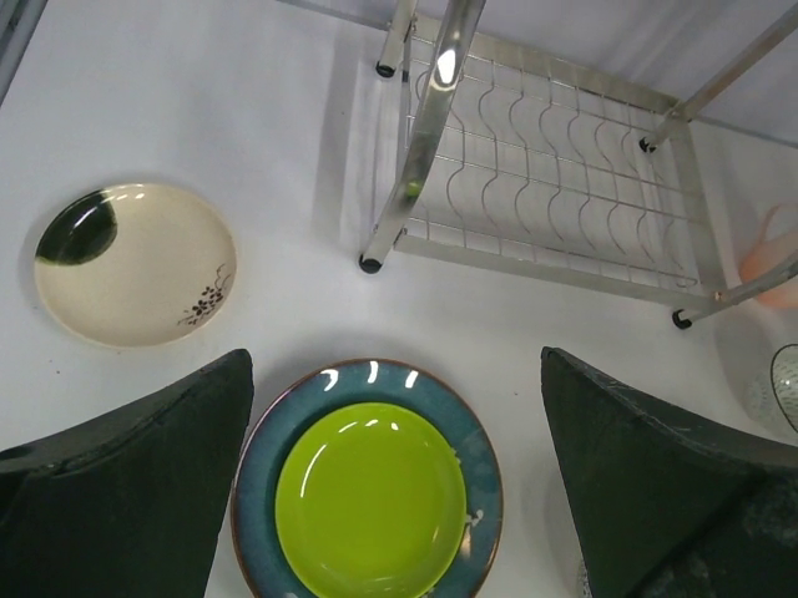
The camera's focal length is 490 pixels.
**how much to nudge the hand left or right for the stacked plates at column 370, row 498
(A) left: 0.02 meters
(B) right: 0.02 meters**
A

**What is the lateral distance, with direction, from the gripper tips to the cream black-marked plate at column 134, row 262?
(A) left: 0.23 meters
(B) right: 0.23 meters**
A

